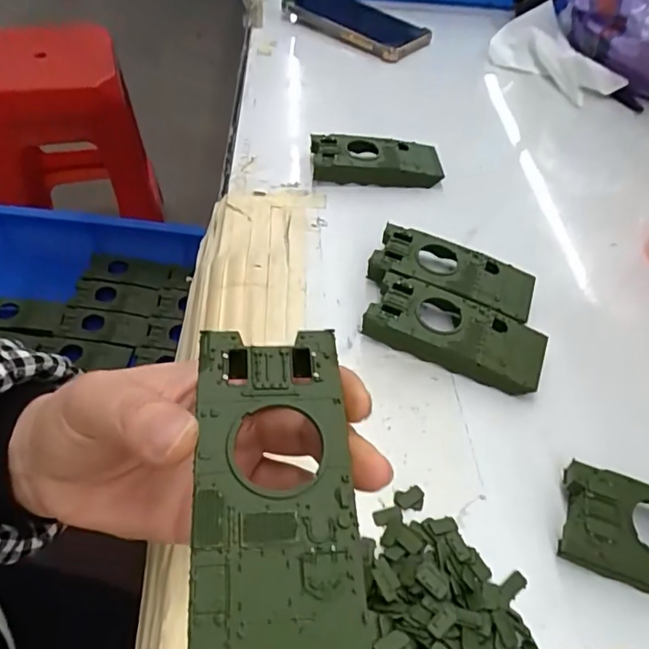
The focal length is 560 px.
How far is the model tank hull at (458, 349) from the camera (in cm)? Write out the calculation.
Opposite edges: (370, 303), (541, 370)
True size: about 11.1 cm
Size in the image = sqrt((541 - 370)^2 + (370 - 303)^2) = 184 px
Depth = focal length * true size / size in the image = 560 * 11.1 / 184 = 33.8 cm
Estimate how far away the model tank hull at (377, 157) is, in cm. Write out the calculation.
Opposite edges: (310, 157), (441, 165)
True size: about 10.5 cm
Size in the image = sqrt((441 - 310)^2 + (165 - 157)^2) = 131 px
Depth = focal length * true size / size in the image = 560 * 10.5 / 131 = 44.9 cm
